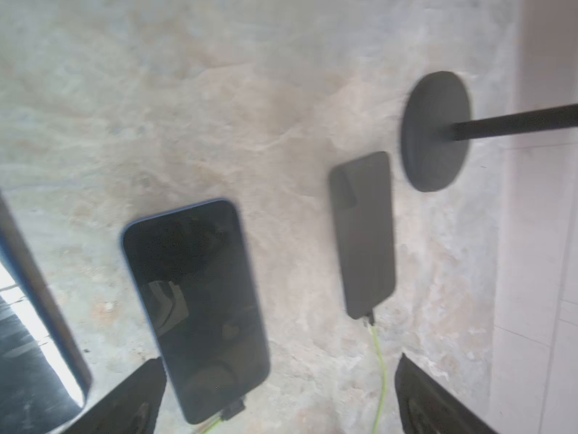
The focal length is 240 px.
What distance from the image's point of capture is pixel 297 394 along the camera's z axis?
214mm

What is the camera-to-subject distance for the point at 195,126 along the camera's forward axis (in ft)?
0.470

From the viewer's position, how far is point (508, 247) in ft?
1.349

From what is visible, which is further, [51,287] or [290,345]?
[290,345]

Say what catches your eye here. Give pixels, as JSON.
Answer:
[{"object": "yellow-green earphone cable", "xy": [384, 381]}]

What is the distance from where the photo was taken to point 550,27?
35.1cm

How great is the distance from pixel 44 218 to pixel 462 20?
1.225ft

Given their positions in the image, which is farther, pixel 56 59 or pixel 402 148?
pixel 402 148

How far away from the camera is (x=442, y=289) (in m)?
0.319

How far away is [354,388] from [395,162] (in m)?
0.221

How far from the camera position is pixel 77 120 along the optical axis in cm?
11.6

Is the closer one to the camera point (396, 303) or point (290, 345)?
point (290, 345)

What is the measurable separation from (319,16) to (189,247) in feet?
0.564

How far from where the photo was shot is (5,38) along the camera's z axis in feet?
0.332

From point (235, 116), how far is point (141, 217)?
7.9 centimetres

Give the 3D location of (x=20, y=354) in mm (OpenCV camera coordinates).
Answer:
(-131, 63, 111)

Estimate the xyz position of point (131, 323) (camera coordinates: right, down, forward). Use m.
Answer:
(-0.093, 0.059, 0.138)

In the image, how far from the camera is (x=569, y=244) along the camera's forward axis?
1.262 ft
